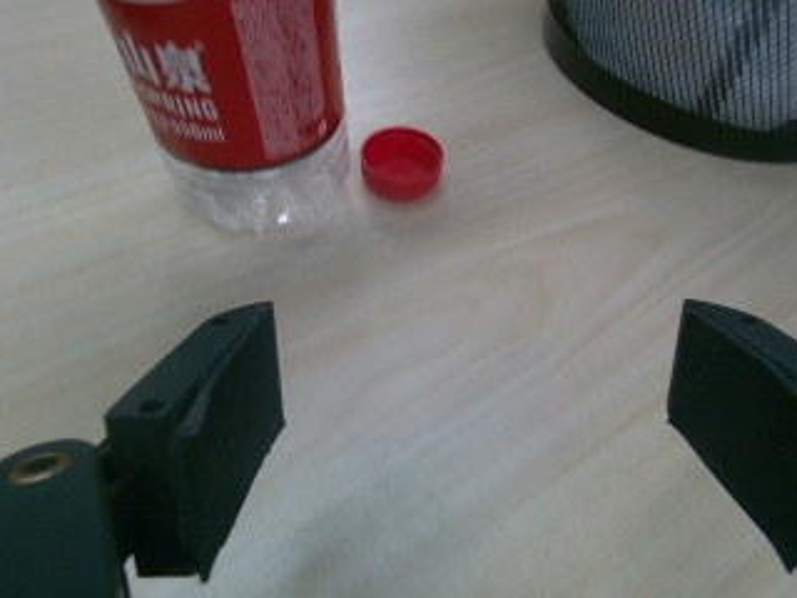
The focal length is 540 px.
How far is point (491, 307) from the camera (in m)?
0.186
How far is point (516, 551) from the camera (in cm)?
14.1
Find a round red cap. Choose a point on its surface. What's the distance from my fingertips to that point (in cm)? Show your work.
Where the fingertips would meet: at (472, 330), depth ~ 11.2 cm
Round red cap: at (402, 155), depth ~ 22.3 cm
Forward = object depth - fingertip depth = 22.3 - 11.2 = 11.1 cm
Right of the fingertips ~ -1.9 cm
Down from the fingertips ~ -6.5 cm
Straight-line distance = sqrt(forward**2 + right**2 + down**2) = sqrt(11.1**2 + (-1.9)**2 + (-6.5)**2) = 13.0 cm
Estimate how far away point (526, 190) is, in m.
0.223
